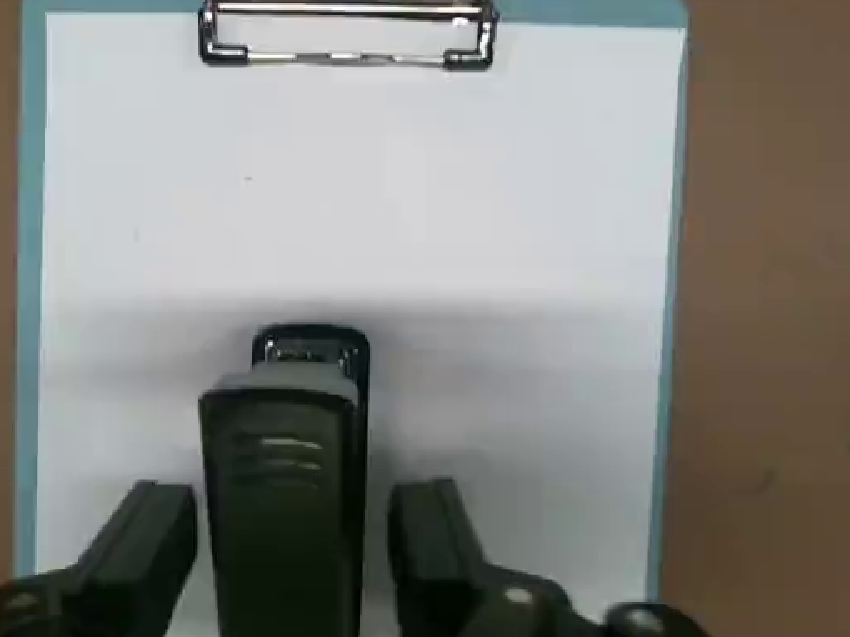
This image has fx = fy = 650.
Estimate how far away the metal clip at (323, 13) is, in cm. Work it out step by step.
True size ≈ 9.5 cm
Edges: (199, 11), (497, 18)
Apparent size = √((497 - 199)² + (18 - 11)²) = 298 px
Distance from the camera = focal length × true size / apparent size = 650 × 9.5 / 298 = 20.7 cm
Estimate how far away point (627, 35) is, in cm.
20.8
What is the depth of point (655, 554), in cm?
21.7
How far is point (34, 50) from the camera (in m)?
0.22
